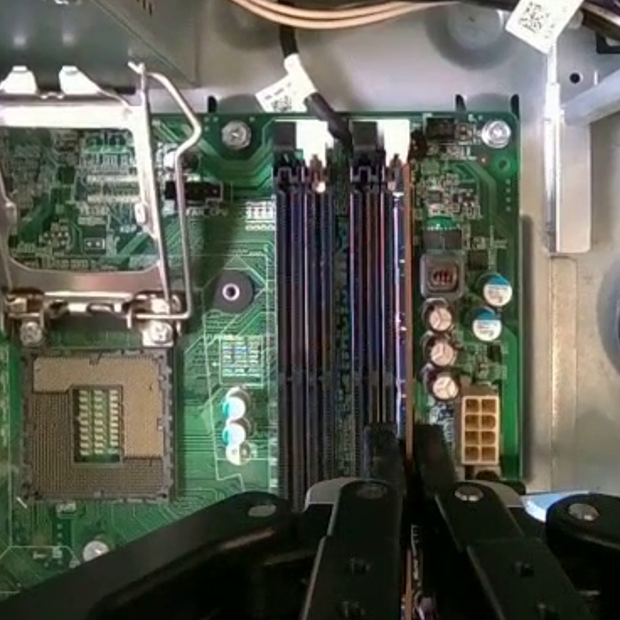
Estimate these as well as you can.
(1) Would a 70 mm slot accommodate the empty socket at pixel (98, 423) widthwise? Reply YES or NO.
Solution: YES
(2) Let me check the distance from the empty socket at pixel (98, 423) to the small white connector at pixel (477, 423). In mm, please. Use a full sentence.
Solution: A string stretched from the empty socket at pixel (98, 423) to the small white connector at pixel (477, 423) would measure 104 mm.
